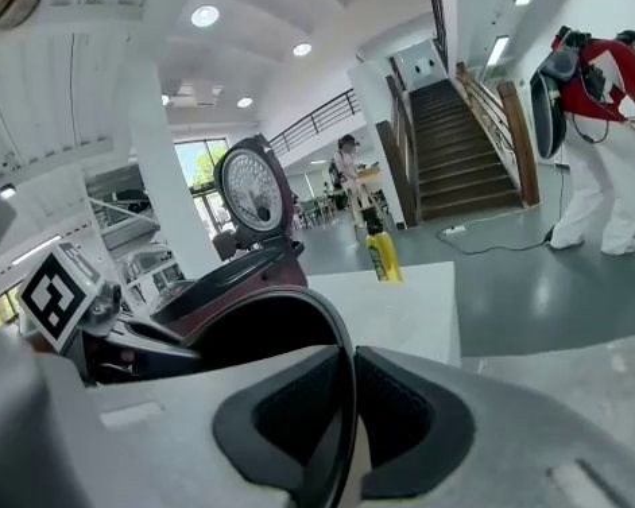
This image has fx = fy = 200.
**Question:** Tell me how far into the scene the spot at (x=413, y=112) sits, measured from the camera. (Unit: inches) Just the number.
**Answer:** 138

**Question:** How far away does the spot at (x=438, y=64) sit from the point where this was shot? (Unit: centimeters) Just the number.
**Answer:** 350

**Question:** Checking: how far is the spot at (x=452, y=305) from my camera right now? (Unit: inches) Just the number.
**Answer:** 13

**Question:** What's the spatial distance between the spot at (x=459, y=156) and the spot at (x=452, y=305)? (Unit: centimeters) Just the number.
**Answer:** 300

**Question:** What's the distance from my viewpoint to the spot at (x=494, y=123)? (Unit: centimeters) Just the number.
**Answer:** 175

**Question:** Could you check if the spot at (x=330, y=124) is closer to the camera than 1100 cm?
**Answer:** yes

